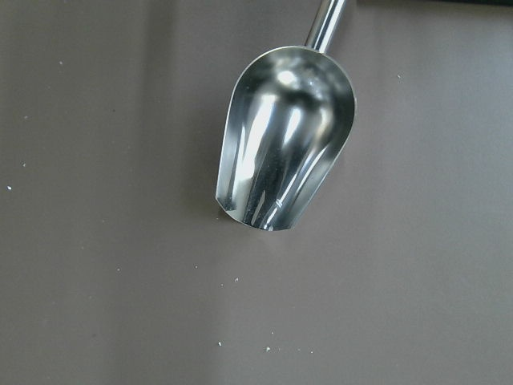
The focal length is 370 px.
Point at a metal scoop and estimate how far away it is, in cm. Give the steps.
Pixel: (284, 160)
Endpoints: (230, 99), (352, 125)
Size in pixels = sqrt((352 - 230)**2 + (125 - 99)**2) = 125 px
Physical size ~ 9.9 cm
Distance = focal length * physical size / size in pixels = 370 * 9.9 / 125 = 29.3 cm
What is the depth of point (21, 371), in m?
0.313
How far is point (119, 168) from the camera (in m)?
0.326
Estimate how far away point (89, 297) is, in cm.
31.8
